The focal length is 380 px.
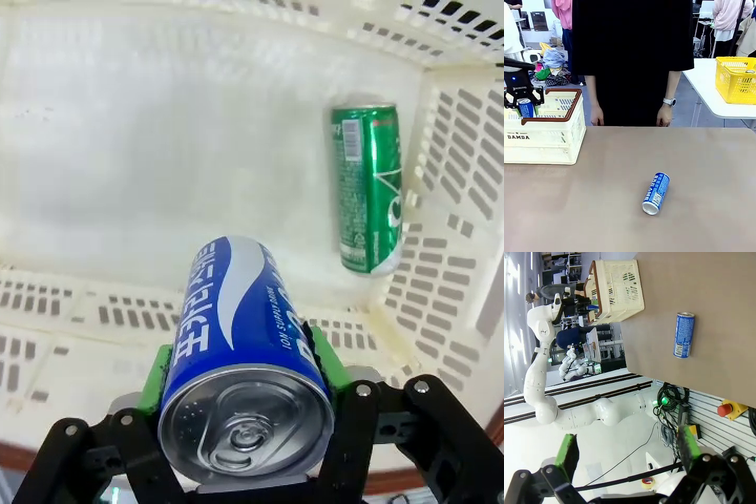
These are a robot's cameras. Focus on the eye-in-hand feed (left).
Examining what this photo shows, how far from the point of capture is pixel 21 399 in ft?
0.57

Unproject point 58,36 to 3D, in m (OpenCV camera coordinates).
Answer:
(-0.151, -0.175, 0.244)

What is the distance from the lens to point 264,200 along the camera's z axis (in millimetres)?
313

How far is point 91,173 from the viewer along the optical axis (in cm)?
28.9

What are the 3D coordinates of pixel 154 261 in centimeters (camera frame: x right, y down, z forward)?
(-8.4, 0.8, 32.2)

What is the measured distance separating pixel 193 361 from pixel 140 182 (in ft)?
0.73

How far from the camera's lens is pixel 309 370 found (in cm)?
10.6

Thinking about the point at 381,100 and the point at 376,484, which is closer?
the point at 376,484

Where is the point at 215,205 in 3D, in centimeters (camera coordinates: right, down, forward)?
(-2.9, -3.8, 31.0)

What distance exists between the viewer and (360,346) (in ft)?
0.98

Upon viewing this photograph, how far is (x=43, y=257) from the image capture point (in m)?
0.31

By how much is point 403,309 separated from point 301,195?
129 mm

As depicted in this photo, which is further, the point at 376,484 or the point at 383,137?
the point at 383,137

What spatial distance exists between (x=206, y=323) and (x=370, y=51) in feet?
0.88

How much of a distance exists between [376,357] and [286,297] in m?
0.18

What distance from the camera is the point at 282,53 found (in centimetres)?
27.2

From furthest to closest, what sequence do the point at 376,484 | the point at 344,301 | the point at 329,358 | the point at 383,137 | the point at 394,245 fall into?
the point at 344,301 → the point at 394,245 → the point at 383,137 → the point at 376,484 → the point at 329,358

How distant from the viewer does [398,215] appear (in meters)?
0.28

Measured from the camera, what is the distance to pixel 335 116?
0.27 m

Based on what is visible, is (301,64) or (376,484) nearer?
(376,484)

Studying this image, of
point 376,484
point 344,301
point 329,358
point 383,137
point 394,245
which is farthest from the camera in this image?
point 344,301

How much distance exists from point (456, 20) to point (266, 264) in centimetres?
16.4

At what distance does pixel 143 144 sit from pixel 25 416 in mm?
215
